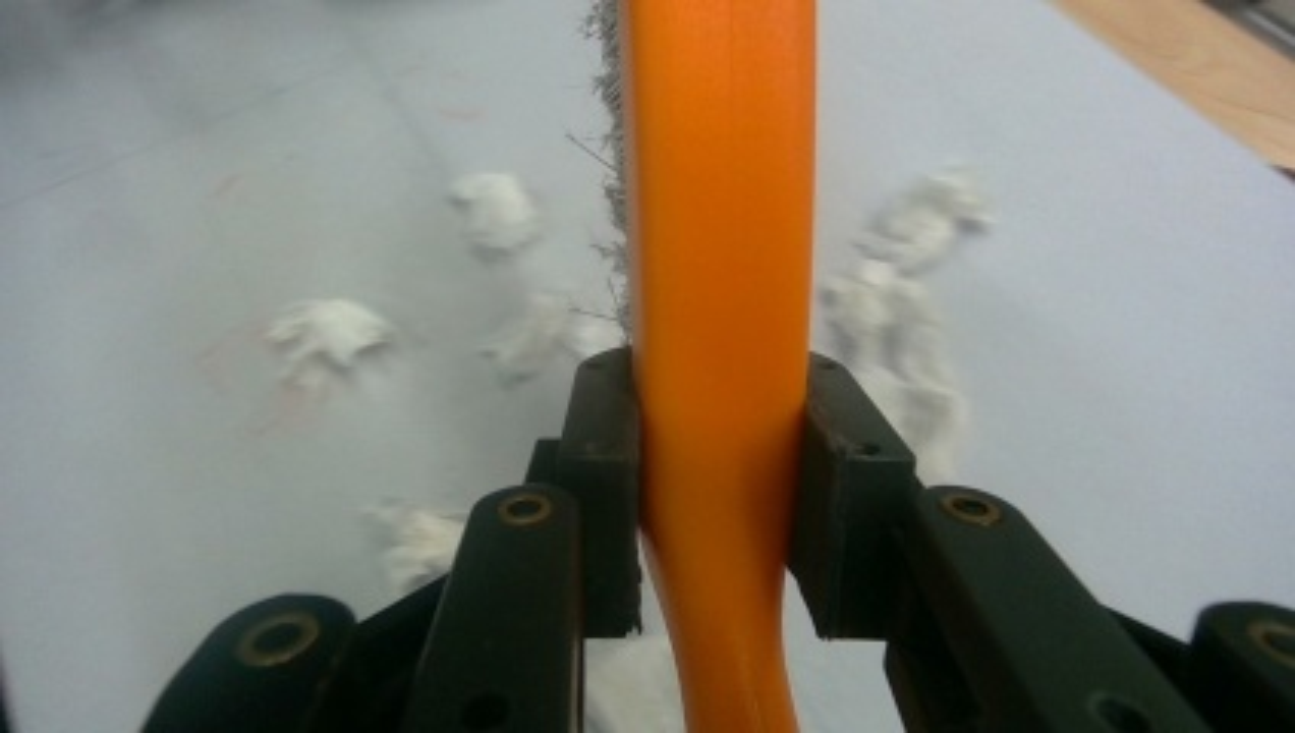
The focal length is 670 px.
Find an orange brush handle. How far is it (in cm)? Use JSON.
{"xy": [716, 56], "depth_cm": 7.5}
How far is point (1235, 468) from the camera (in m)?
0.230
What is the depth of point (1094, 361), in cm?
24.6
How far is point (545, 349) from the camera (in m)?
0.245
